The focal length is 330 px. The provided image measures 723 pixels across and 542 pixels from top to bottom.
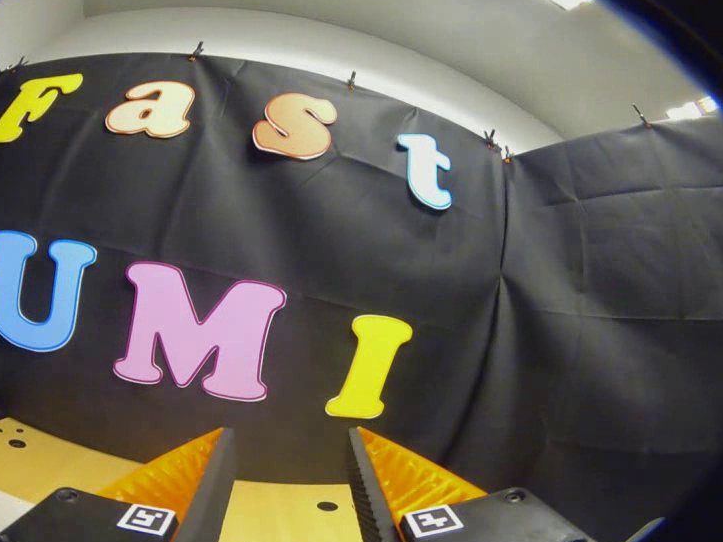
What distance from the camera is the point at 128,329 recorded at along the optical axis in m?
0.537

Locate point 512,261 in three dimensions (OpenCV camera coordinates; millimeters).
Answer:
(553, -47, 1076)

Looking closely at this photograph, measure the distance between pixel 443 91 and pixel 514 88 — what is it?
0.805m

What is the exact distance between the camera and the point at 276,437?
25.72 inches

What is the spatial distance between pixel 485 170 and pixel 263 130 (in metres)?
0.872

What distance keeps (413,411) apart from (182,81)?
4.198 feet

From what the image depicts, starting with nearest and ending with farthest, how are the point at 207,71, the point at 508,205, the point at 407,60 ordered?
the point at 207,71 < the point at 508,205 < the point at 407,60

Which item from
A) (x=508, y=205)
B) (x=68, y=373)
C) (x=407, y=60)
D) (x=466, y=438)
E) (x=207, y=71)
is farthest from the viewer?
(x=407, y=60)

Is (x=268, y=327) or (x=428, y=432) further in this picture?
(x=428, y=432)

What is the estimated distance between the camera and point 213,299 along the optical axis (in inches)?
24.30

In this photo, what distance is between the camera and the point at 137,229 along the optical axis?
56.7cm

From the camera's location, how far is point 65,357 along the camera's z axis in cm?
45.8

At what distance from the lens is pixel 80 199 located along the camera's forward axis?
0.504 m

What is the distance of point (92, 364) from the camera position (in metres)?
0.490

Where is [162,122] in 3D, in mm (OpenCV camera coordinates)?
(-481, -455, 626)

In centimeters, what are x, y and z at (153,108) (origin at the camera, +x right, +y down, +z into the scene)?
(-51.5, -51.6, 61.7)

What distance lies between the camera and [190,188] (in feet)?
2.064

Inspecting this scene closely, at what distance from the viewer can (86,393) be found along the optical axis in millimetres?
474

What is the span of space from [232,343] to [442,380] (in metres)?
0.618

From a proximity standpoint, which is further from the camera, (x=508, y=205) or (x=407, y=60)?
(x=407, y=60)

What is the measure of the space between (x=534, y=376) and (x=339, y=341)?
0.628 m

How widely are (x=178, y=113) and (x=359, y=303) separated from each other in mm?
744

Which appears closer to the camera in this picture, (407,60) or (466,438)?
(466,438)
